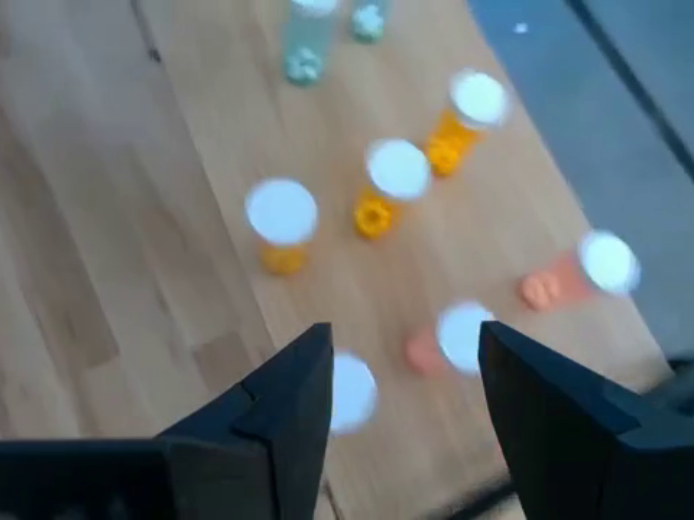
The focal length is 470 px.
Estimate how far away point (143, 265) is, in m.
0.367
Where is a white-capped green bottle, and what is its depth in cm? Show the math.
Pixel: (310, 26)
Endpoints: (283, 37), (330, 44)
Apparent size = sqrt((330 - 283)**2 + (44 - 37)**2) = 48 px
True size ~ 2.5 cm
Distance from the camera = focal length * true size / apparent size = 470 * 2.5 / 48 = 24.5 cm
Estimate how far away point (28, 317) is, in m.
0.340
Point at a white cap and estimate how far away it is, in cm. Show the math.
Pixel: (281, 208)
Endpoints: (246, 211), (317, 211)
Apparent size = 317 - 246 = 71 px
True size ~ 2.8 cm
Distance from the camera = focal length * true size / apparent size = 470 * 2.8 / 71 = 18.5 cm
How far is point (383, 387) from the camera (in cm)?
23.1
